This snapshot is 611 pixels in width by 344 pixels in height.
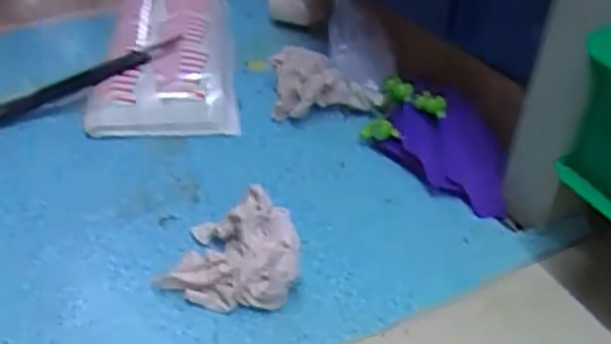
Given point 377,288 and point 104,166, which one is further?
point 104,166

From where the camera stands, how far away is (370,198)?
427 mm

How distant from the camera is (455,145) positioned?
1.424 feet

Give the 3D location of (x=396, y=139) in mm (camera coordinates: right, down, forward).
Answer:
(64, -22, 464)

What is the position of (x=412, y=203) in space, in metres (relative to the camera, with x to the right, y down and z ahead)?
(0.069, 0.020, 0.428)

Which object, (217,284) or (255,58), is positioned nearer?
(217,284)

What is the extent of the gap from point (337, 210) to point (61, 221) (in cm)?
17.0

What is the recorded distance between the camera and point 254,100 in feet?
1.710

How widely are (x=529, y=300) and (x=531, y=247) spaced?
0.164 feet

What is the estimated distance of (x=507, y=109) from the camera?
416 millimetres

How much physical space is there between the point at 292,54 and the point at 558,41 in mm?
210

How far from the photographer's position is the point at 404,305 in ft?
1.197

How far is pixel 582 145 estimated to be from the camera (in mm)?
340

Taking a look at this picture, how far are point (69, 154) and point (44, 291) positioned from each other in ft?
0.384

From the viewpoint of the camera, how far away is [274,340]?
0.339 m

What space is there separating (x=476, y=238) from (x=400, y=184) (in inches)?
2.54

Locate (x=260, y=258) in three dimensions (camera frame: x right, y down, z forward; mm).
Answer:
(-24, 46, 354)

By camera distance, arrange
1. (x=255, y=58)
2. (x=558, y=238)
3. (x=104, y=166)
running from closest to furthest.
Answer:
1. (x=558, y=238)
2. (x=104, y=166)
3. (x=255, y=58)

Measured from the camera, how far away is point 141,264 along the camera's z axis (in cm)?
38.0

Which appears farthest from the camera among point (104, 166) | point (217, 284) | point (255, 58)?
point (255, 58)

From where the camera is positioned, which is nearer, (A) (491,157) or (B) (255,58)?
(A) (491,157)

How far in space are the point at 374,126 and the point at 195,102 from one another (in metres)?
0.129

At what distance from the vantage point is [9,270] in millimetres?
376
